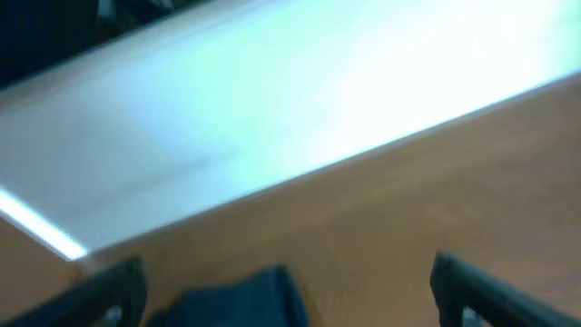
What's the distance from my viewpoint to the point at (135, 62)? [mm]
around 495 mm
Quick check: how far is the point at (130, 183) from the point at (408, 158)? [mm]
around 594 mm
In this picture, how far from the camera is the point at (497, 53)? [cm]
around 58.7 cm
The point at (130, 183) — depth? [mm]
around 632 mm
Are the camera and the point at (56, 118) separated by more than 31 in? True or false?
false
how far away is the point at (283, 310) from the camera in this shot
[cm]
around 42.9 cm
